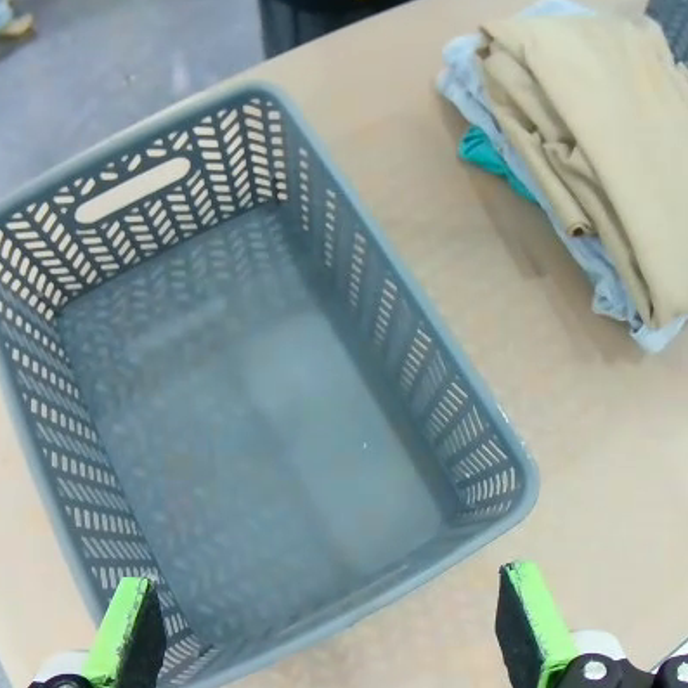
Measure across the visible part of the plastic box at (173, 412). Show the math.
Physical size ≈ 22.2 cm
Endpoints: (38, 488), (411, 281)
Size in pixels = √((411 − 38)² + (488 − 281)²) = 427 px
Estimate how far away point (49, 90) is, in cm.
166.4
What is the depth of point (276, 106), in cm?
37.9
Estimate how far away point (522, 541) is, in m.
0.392
